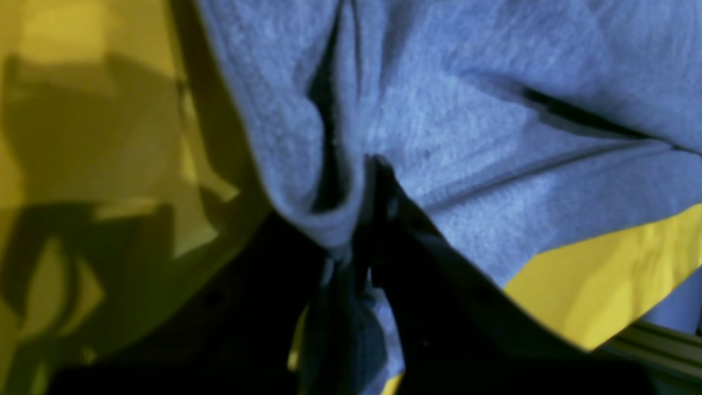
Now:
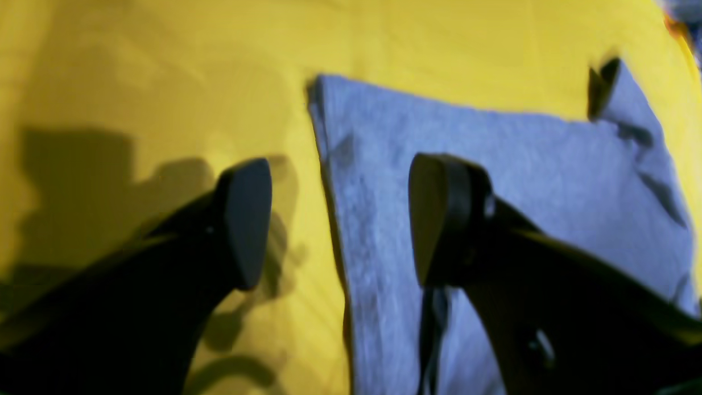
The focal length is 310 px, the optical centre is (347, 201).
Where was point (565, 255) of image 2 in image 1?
on the gripper
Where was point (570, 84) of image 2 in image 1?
out of view
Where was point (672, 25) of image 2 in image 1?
out of view
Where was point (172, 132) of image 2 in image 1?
out of view
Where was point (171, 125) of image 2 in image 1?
out of view
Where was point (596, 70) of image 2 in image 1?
out of view
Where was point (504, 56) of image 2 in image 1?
out of view
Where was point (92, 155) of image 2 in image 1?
out of view
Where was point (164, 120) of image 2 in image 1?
out of view
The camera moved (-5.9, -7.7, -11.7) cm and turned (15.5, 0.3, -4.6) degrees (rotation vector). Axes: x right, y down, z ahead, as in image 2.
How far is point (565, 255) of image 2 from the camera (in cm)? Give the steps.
Same point in image 1: it moves with the camera, so can't triangulate
Depth by eye ≈ 5.8 cm
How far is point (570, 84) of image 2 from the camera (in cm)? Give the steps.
Same point in image 1: out of view, so can't triangulate
Depth by eye ≈ 36.7 cm
